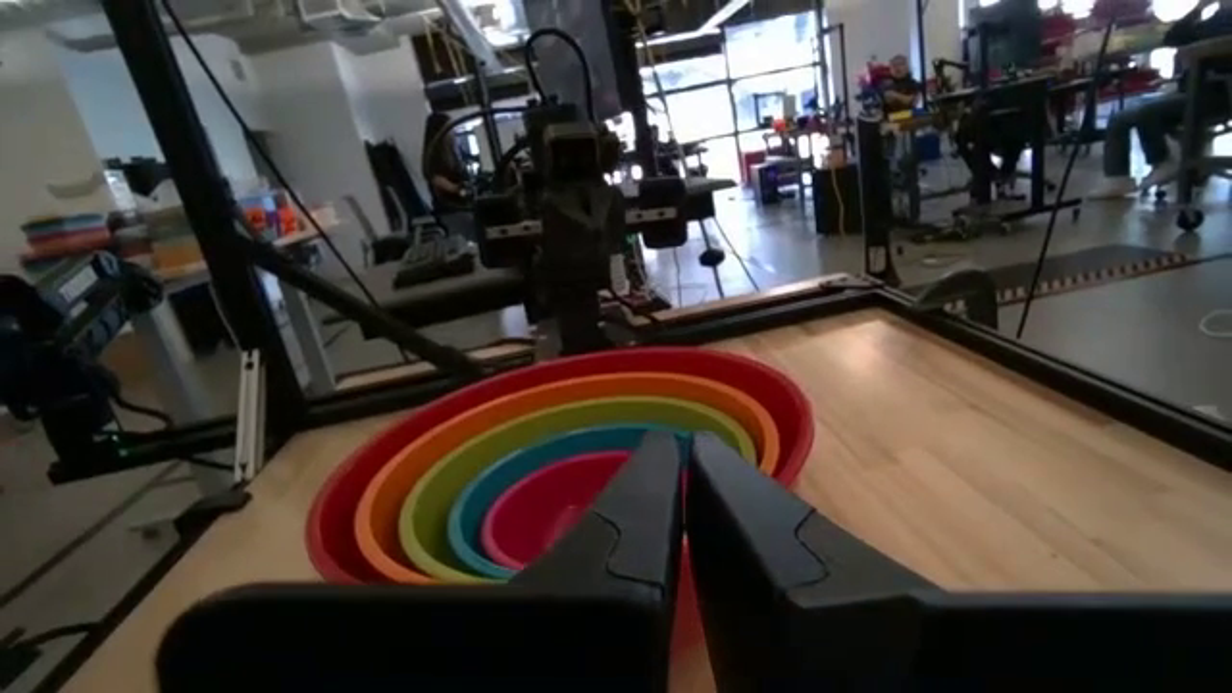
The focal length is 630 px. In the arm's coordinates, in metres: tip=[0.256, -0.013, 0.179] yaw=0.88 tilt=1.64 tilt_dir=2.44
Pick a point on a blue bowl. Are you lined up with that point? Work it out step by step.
Blue bowl: pixel (601, 439)
Where the gripper would land if lowered straight down: below the picture
Gap right in the picture ~ -0.043 m
Gap up in the picture ~ 0.270 m
Picture right, in the arm's axes = (cos(yaw), sin(yaw)) = (cos(0.88), sin(0.88)) = (0.637, 0.771)
Picture up, in the arm's axes = (-sin(yaw), cos(yaw)) = (-0.771, 0.637)
Move = gap right * picture right + gap up * picture up = -0.043 * (0.637, 0.771) + 0.270 * (-0.771, 0.637) = (-0.236, 0.139) m
New position = tip + move = (0.256, -0.013) + (-0.236, 0.139) = (0.020, 0.126) m
Length of the move = sqrt((-0.236)**2 + 0.139**2) = 0.274 m
Lined up (within 0.02 m)? 0.274 >= 0.02, so no
